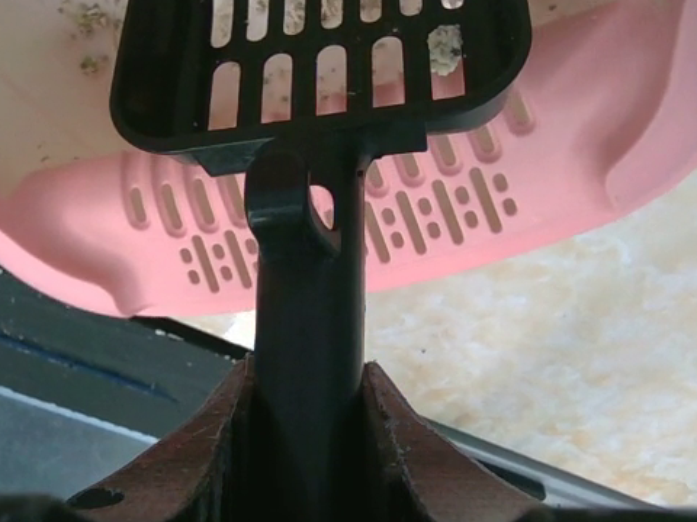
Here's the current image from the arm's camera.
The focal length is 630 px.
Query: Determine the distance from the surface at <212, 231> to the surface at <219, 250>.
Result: 0.008 meters.
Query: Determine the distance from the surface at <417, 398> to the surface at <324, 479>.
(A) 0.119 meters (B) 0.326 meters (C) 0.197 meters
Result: B
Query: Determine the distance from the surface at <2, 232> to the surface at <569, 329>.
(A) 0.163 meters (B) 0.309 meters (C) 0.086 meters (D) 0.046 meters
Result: B
